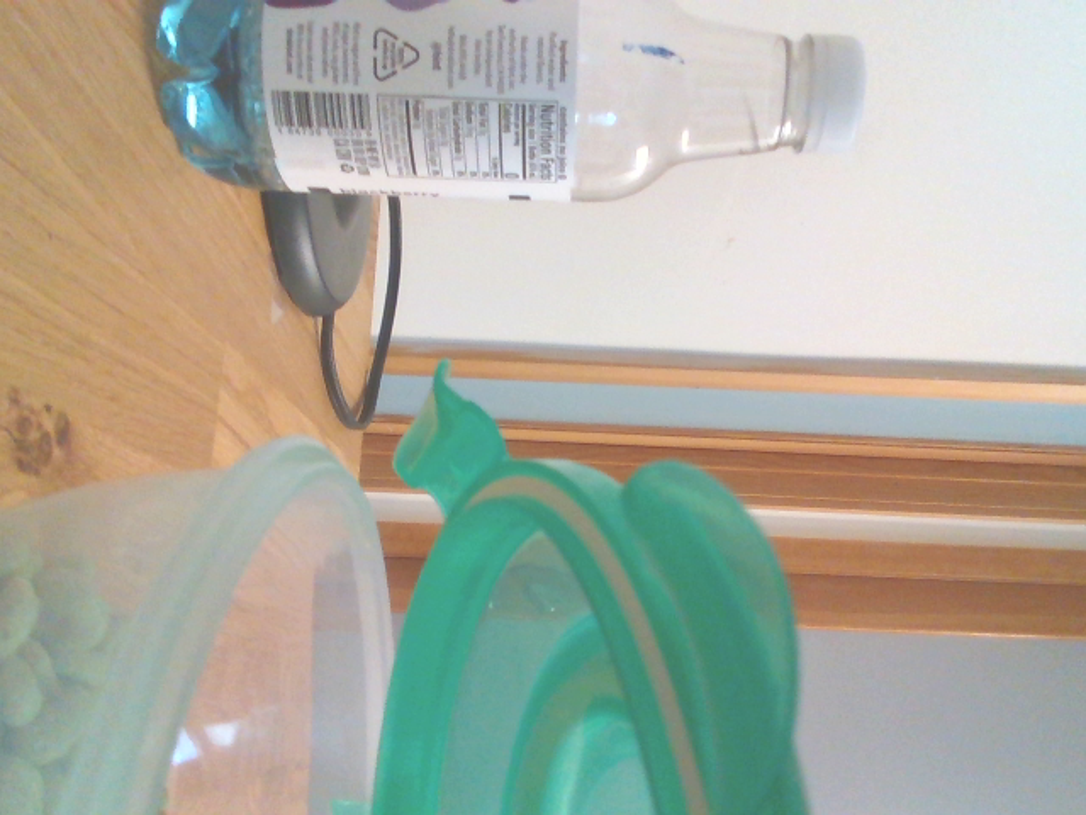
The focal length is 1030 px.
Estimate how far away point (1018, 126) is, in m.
0.609
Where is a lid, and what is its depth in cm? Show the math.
Pixel: (839, 75)
Edge pixels: (832, 152), (835, 35)
Apparent span = sqrt((835 - 832)^2 + (152 - 35)^2) = 117 px
Physical span ≈ 3.3 cm
Depth = focal length * physical span / apparent span = 1030 * 3.3 / 117 = 29.1 cm
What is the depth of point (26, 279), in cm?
23.1
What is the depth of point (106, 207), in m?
0.268
